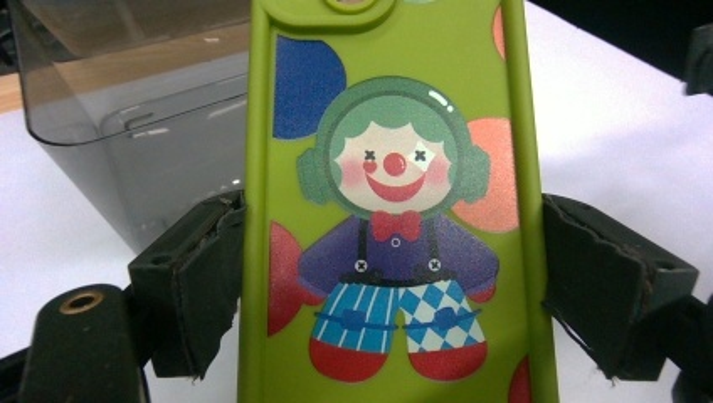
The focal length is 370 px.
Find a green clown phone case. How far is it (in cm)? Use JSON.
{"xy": [392, 313], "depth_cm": 8.3}
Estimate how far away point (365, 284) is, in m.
0.08
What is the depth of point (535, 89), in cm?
34.8
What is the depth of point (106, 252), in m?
0.22
